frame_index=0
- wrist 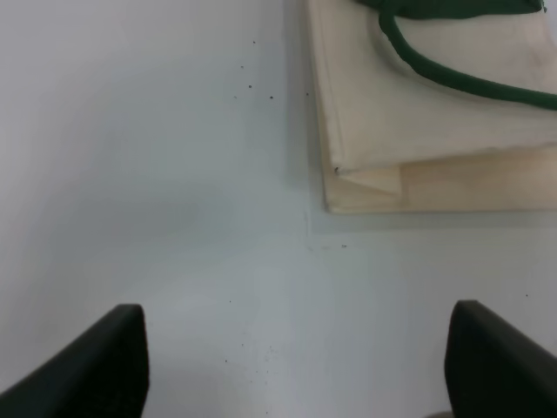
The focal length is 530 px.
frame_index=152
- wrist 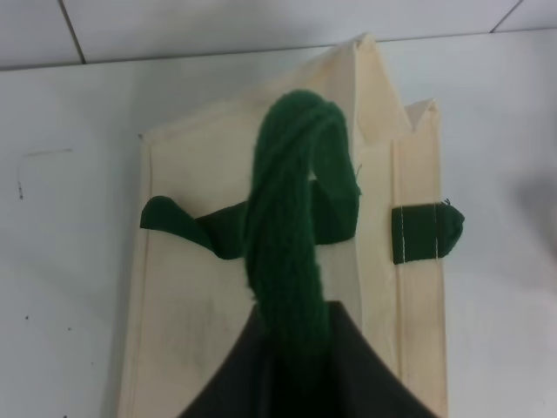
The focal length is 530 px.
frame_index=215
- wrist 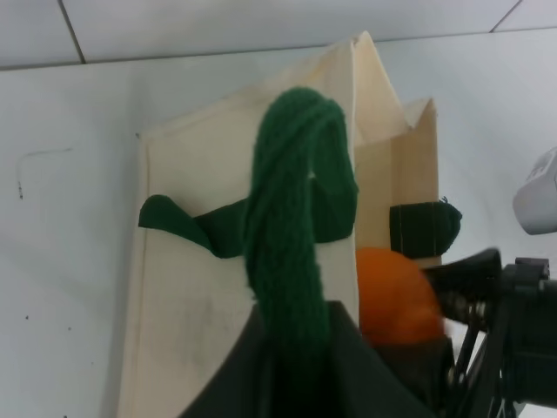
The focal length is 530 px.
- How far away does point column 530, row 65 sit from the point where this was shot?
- ~542 millimetres
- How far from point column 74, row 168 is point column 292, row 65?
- ~205 millimetres
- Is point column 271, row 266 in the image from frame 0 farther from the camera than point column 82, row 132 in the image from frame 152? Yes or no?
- no
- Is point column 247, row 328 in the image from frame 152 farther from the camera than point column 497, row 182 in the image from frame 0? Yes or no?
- no
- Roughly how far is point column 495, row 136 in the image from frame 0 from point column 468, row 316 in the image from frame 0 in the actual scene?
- ~307 millimetres
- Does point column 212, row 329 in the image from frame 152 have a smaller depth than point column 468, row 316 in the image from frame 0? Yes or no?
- no
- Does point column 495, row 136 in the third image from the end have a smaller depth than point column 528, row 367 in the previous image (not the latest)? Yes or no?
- yes
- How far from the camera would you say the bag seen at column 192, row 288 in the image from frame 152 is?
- ~433 millimetres
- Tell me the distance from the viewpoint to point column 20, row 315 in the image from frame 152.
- ~421 millimetres
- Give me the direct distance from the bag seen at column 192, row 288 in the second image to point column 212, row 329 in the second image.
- ~37 millimetres
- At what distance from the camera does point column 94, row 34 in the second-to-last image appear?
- ~436 millimetres
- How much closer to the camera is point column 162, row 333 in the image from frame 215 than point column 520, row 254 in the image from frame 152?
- 76 millimetres
